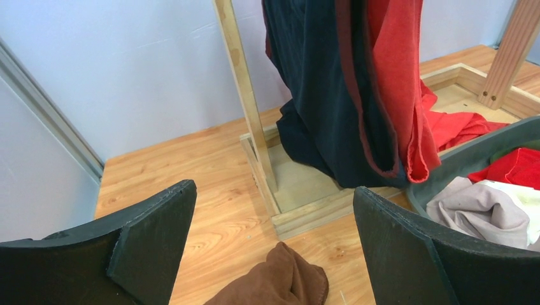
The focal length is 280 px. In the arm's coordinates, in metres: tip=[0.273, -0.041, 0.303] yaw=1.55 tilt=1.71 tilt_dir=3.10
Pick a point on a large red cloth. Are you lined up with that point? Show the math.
Large red cloth: pixel (398, 50)
Spot straight below the gripper: below the image
Gap right in the image ~ 0.111 m
Gap up in the image ~ 0.149 m
Image right, in the arm's axes = (cos(yaw), sin(yaw)) = (cos(1.55), sin(1.55)) = (0.021, 1.000)
Image up, in the arm's axes = (-sin(yaw), cos(yaw)) = (-1.000, 0.021)
Move = gap right * image right + gap up * image up = 0.111 * (0.021, 1.000) + 0.149 * (-1.000, 0.021) = (-0.147, 0.114) m
New position = tip + move = (0.273, -0.041) + (-0.147, 0.114) = (0.126, 0.073) m
Distance to move = sqrt((-0.147)**2 + 0.114**2) = 0.186 m
Lined up (within 0.02 m)? 0.186 >= 0.02, so no
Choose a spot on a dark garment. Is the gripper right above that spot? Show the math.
Dark garment: pixel (334, 125)
Spot straight below the gripper: below the image
Gap right in the image ~ 0.057 m
Gap up in the image ~ 0.199 m
Image right, in the arm's axes = (cos(yaw), sin(yaw)) = (cos(1.55), sin(1.55)) = (0.021, 1.000)
Image up, in the arm's axes = (-sin(yaw), cos(yaw)) = (-1.000, 0.021)
Move = gap right * image right + gap up * image up = 0.057 * (0.021, 1.000) + 0.199 * (-1.000, 0.021) = (-0.198, 0.061) m
New position = tip + move = (0.273, -0.041) + (-0.198, 0.061) = (0.075, 0.020) m
Distance to move = sqrt((-0.198)**2 + 0.061**2) = 0.207 m
Lined up (within 0.02 m)? 0.207 >= 0.02, so no
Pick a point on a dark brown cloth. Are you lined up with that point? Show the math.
Dark brown cloth: pixel (286, 281)
Spot straight below the gripper: below the image
Gap right in the image ~ -0.029 m
Gap up in the image ~ 0.058 m
Image right, in the arm's axes = (cos(yaw), sin(yaw)) = (cos(1.55), sin(1.55)) = (0.021, 1.000)
Image up, in the arm's axes = (-sin(yaw), cos(yaw)) = (-1.000, 0.021)
Move = gap right * image right + gap up * image up = -0.029 * (0.021, 1.000) + 0.058 * (-1.000, 0.021) = (-0.059, -0.028) m
New position = tip + move = (0.273, -0.041) + (-0.059, -0.028) = (0.214, -0.069) m
Distance to move = sqrt((-0.059)**2 + (-0.028)**2) = 0.065 m
Lined up (within 0.02 m)? 0.065 >= 0.02, so no
